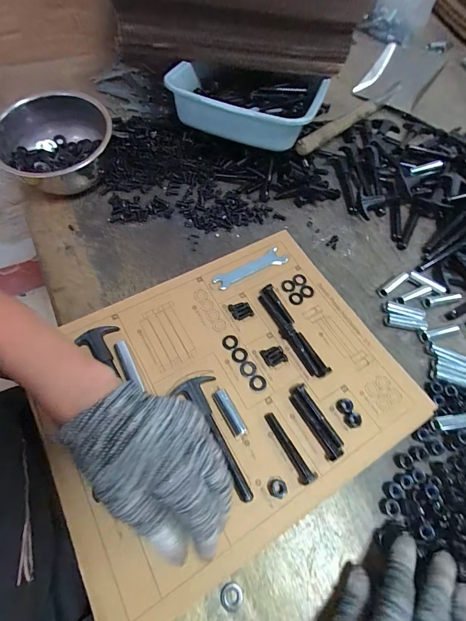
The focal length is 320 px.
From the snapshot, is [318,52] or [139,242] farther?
[318,52]

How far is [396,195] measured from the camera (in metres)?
0.554

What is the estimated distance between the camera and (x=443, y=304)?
0.457m

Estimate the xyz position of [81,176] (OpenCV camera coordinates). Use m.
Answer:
(-0.227, -0.201, 0.474)

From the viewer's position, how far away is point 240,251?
0.449 meters

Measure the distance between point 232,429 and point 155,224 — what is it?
323mm

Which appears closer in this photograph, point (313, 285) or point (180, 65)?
point (313, 285)

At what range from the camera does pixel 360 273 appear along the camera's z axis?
18.66 inches

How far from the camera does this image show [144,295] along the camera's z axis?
0.402 meters

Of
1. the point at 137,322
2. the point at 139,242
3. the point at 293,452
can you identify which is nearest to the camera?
the point at 293,452

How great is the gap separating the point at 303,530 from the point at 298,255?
1.096ft

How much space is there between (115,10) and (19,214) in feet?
2.208

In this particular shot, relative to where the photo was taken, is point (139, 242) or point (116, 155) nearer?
point (139, 242)

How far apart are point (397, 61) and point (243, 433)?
3.114 feet

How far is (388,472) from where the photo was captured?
0.342 meters

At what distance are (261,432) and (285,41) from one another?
60.0cm

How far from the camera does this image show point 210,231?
48.3cm

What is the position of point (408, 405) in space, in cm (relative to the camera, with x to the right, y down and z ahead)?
(20.3, 11.0, 36.5)

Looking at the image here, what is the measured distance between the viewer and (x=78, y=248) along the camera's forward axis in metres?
0.449

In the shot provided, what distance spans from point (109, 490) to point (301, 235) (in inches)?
16.66

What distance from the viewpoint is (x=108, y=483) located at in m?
0.202

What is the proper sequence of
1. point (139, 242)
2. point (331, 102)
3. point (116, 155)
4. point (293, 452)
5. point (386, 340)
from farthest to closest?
point (331, 102), point (116, 155), point (139, 242), point (386, 340), point (293, 452)

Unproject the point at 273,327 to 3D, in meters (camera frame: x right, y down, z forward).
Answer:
(0.052, 0.022, 0.400)
